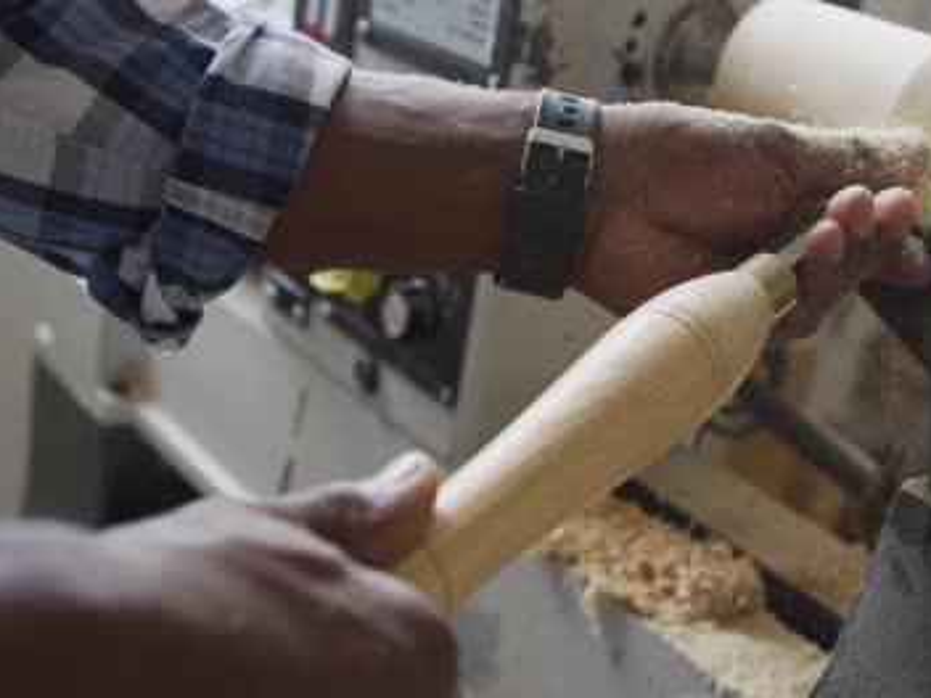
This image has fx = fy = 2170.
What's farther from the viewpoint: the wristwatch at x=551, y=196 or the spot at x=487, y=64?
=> The spot at x=487, y=64 is the farther one.
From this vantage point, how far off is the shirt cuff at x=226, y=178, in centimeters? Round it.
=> Somewhere near 82 cm.
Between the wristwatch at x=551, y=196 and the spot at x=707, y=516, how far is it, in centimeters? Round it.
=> Somewhere around 18 cm.
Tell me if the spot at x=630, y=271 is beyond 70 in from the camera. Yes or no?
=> No
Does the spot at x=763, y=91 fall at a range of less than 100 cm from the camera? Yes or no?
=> Yes
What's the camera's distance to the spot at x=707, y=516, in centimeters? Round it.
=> Approximately 90 cm.
